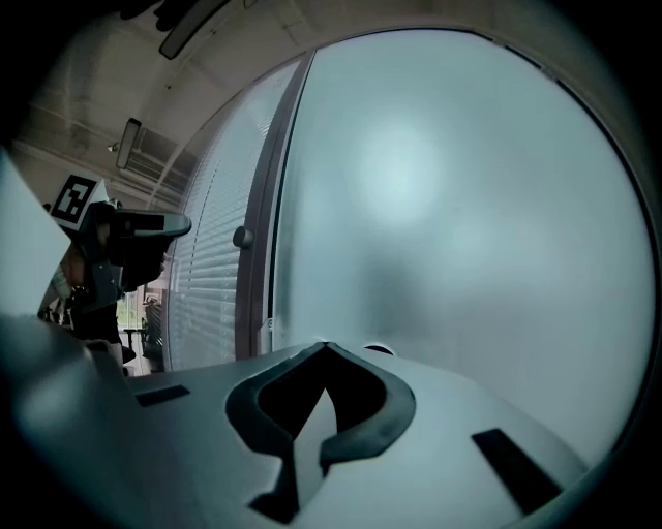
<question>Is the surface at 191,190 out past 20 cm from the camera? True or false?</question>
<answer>True</answer>
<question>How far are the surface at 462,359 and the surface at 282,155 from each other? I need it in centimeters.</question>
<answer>36.7 cm</answer>
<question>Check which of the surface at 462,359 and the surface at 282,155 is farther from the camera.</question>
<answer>The surface at 282,155</answer>
